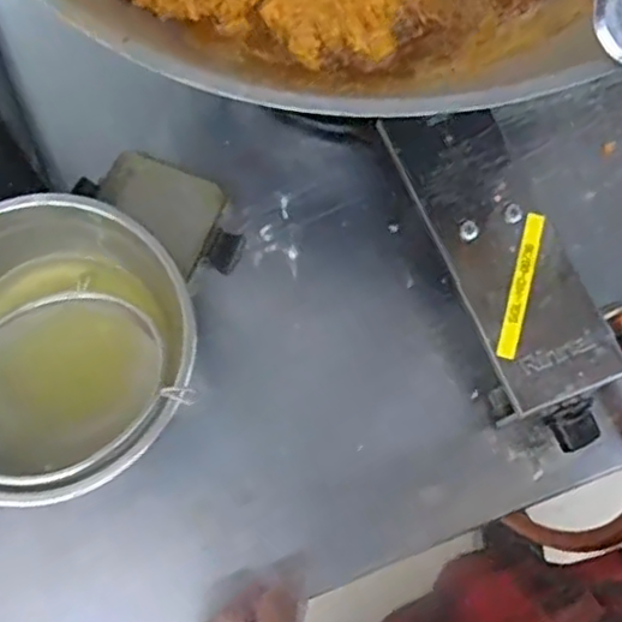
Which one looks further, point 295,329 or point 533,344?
point 295,329

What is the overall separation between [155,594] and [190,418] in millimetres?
135

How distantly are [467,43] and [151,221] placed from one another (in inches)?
12.24

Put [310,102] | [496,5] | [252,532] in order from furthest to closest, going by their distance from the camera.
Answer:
1. [252,532]
2. [496,5]
3. [310,102]

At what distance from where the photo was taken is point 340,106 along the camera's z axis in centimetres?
35.3

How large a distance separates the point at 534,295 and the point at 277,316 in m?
0.205

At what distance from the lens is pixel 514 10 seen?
460 millimetres

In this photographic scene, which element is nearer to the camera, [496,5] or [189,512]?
[496,5]

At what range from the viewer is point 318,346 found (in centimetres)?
63.3

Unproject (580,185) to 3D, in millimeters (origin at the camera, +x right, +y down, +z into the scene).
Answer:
(238, -111, 679)

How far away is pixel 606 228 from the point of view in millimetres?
678

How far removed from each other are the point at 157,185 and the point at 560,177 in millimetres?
350

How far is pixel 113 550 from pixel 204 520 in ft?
0.242

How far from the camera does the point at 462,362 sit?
622mm

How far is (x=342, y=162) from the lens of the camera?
65.9 cm

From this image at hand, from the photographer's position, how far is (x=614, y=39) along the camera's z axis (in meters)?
0.345

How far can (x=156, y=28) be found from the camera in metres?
0.455

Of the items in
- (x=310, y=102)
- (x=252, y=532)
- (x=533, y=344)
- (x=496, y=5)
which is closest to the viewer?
(x=310, y=102)

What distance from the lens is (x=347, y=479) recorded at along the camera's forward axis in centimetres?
61.3

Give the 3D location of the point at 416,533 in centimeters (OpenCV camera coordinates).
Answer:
(8.1, 17.0, 60.1)

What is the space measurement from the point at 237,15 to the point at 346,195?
0.726 feet

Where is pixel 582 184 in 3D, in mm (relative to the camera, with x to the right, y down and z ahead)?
(240, -112, 679)

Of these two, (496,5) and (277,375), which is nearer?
(496,5)
